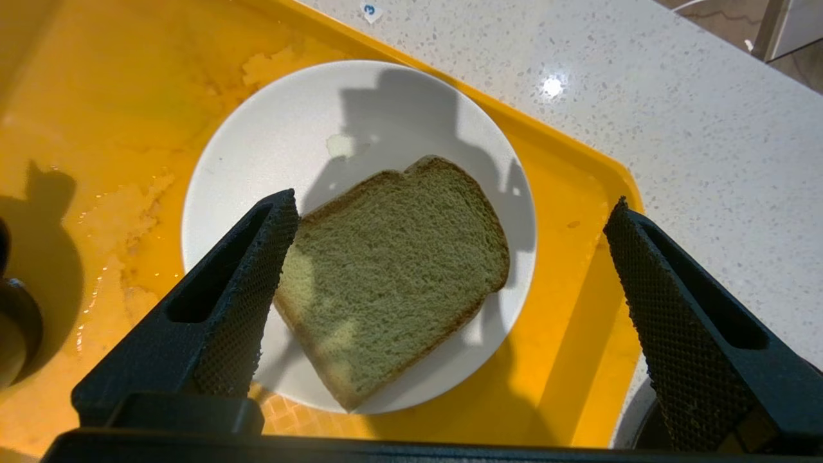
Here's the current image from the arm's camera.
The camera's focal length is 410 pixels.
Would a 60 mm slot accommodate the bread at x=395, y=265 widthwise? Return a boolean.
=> False
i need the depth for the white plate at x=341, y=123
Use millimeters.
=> 239 mm
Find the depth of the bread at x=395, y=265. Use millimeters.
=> 231 mm
